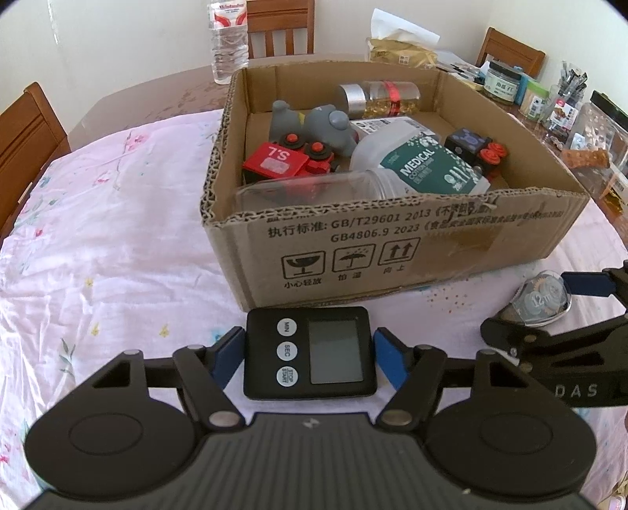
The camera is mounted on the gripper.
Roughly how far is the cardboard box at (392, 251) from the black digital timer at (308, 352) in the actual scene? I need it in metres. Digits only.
0.066
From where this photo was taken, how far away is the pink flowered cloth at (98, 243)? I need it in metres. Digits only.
0.193
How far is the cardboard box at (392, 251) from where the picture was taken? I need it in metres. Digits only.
0.139
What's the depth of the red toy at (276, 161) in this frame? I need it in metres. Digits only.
0.180
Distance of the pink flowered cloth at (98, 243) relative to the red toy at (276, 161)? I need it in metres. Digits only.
0.160
